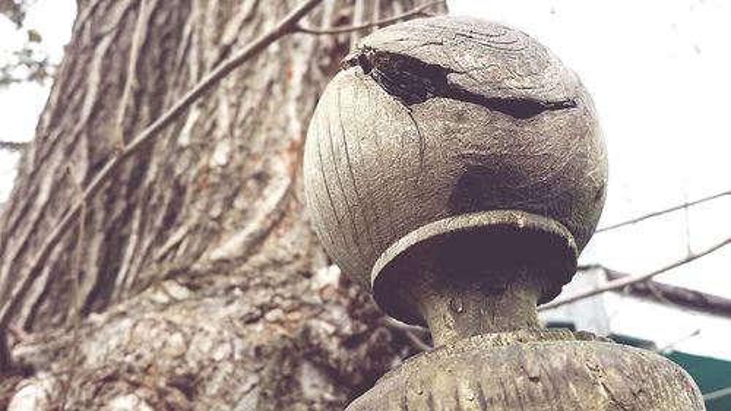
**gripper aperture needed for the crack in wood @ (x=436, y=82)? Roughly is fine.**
1 cm

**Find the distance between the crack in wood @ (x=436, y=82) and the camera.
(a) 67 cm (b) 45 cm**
b

